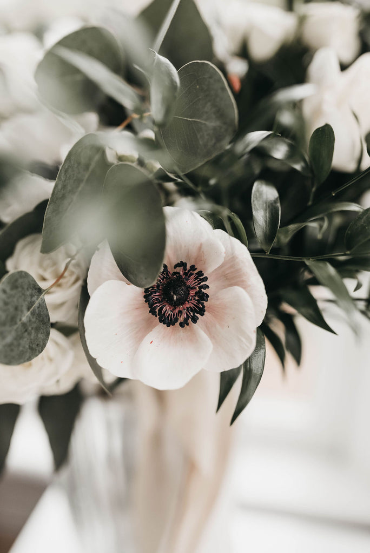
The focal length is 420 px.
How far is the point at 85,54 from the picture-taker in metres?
0.35

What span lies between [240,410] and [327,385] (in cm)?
69

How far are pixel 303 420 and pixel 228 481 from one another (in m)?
0.44

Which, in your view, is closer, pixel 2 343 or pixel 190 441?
pixel 2 343

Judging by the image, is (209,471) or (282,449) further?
(282,449)

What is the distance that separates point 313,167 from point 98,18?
27cm

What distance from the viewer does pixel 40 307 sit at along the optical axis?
0.27m

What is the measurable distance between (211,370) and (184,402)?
0.26 meters

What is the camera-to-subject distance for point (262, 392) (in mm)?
985

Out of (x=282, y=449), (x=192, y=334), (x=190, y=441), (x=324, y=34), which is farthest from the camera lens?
(x=282, y=449)

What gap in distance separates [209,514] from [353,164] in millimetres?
482

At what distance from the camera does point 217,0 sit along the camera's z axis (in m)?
0.47

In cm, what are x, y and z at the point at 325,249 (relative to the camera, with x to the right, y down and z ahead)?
(14, -3, 42)

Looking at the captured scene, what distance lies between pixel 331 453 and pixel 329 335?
29 cm

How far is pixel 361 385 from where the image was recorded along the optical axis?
2.79ft

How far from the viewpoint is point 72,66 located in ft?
1.18

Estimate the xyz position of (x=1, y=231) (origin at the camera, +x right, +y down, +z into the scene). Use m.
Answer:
(-0.14, -0.03, 0.32)

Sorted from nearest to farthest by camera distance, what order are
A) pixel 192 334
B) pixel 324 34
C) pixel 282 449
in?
1. pixel 192 334
2. pixel 324 34
3. pixel 282 449

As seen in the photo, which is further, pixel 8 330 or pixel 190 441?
pixel 190 441

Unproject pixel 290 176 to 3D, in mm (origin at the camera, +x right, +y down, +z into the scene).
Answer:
(104, -99, 414)

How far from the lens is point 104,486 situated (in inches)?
24.4

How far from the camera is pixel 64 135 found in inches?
14.3

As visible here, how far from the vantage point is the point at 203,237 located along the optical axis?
25cm
